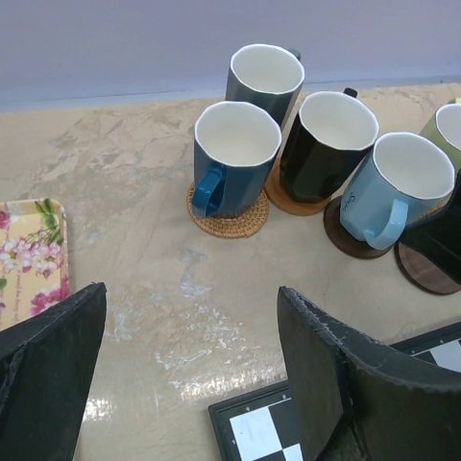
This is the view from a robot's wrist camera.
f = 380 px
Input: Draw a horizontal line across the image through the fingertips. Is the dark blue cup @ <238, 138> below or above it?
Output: Above
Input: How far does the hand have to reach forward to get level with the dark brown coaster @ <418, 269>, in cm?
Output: 17.5
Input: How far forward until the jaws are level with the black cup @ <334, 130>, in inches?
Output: 10.2
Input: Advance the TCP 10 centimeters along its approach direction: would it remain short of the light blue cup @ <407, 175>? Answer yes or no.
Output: Yes
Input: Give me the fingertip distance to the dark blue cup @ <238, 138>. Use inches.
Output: 9.7
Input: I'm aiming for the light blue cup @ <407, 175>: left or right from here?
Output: right
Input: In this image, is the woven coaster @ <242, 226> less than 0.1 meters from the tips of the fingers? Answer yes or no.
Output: No
